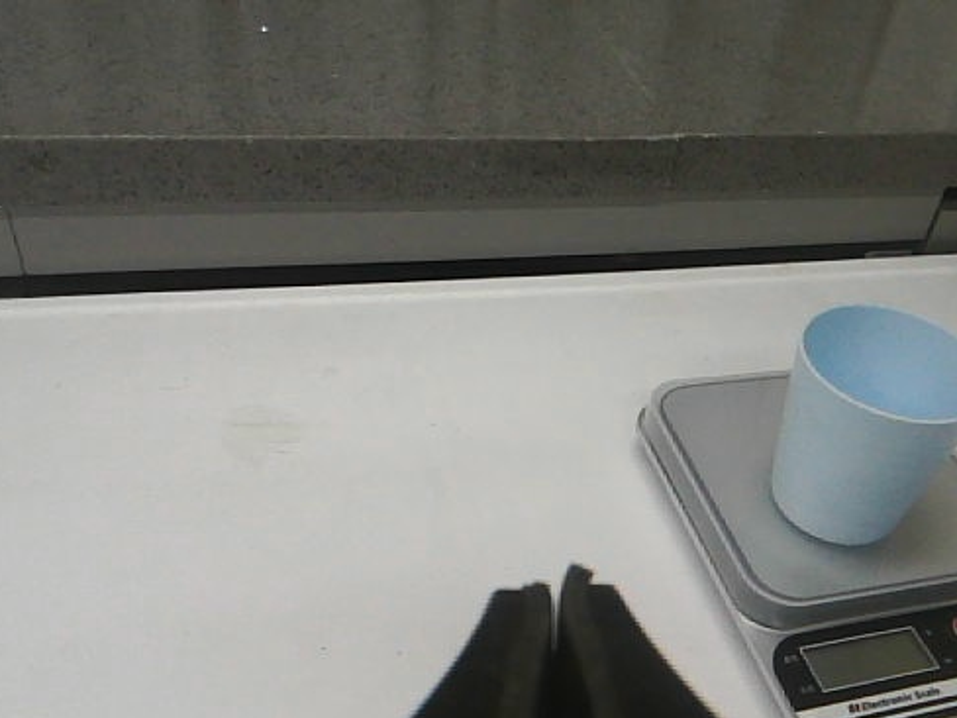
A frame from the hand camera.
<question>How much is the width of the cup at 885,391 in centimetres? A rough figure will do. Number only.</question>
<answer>6</answer>
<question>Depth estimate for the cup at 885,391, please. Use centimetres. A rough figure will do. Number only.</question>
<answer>42</answer>
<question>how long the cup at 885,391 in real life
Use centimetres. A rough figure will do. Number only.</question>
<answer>10</answer>
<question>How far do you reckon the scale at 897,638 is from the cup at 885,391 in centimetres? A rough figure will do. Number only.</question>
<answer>11</answer>
